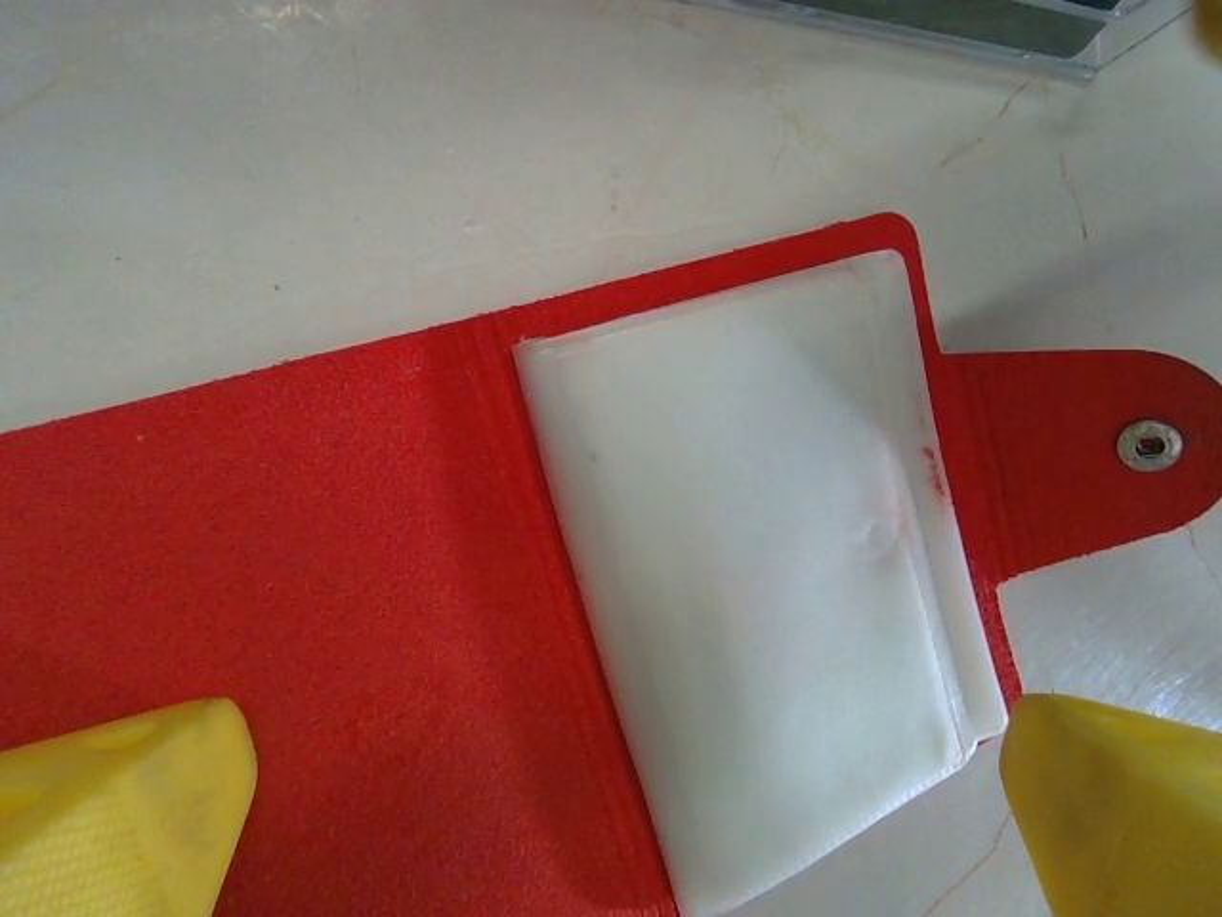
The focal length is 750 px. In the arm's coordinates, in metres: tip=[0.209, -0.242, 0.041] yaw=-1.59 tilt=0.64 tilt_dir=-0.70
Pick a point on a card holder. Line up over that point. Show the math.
Card holder: pixel (346, 554)
Going straight down, the gripper lands at: (553, 687)
Gap right in the picture ≈ -0.030 m
Gap up in the picture ≈ 0.022 m
Picture right, in the arm's axes = (cos(yaw), sin(yaw)) = (cos(-1.59), sin(-1.59)) = (-0.019, -1.000)
Picture up, in the arm's axes = (-sin(yaw), cos(yaw)) = (1.000, -0.019)
Move = gap right × picture right + gap up × picture up = -0.030 × (-0.019, -1.000) + 0.022 × (1.000, -0.019) = (0.023, 0.030) m
New position = tip + move = (0.209, -0.242) + (0.023, 0.030) = (0.232, -0.212) m
Distance to move = √(0.023² + 0.030²) = 0.038 m
Lined up before moving (within 0.02 m)? 0.038 ≥ 0.02, so no
